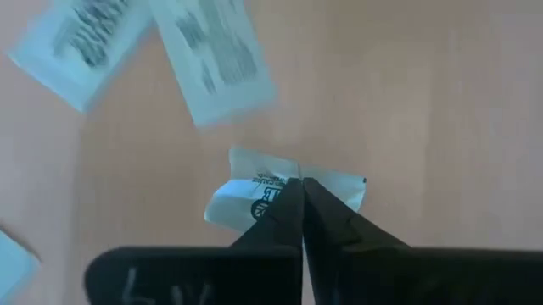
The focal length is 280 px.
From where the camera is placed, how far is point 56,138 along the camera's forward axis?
11.0 cm

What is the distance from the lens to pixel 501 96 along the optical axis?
12.0 cm

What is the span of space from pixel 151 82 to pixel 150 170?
3.6 centimetres

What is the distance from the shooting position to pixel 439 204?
11.7cm

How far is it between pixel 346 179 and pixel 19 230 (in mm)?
132

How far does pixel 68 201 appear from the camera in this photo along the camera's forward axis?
0.110 meters

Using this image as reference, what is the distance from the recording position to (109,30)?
112mm

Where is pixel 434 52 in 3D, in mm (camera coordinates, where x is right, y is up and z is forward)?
(71, 43, 119)

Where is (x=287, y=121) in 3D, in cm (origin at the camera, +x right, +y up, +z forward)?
(0.7, 1.3, 11.5)

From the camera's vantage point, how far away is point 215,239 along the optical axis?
0.112 m

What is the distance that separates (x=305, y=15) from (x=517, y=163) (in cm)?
11.3

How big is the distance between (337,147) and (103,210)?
0.323 ft

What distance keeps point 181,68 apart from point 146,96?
0.018 metres

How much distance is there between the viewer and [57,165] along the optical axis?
0.360 ft

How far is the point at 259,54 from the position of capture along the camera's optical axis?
115mm

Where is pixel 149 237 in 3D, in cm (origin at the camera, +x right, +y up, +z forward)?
(-4.9, -3.5, 11.1)

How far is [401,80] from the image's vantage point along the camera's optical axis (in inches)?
4.64

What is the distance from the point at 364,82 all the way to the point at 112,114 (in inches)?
4.15
